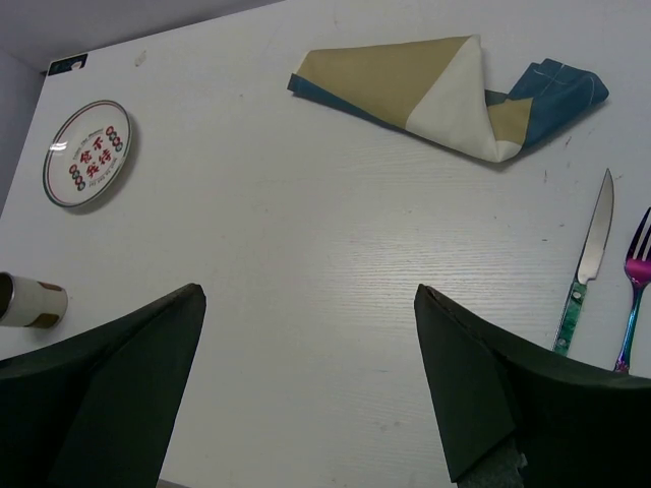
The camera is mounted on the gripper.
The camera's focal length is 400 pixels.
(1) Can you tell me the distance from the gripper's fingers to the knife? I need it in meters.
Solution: 0.36 m
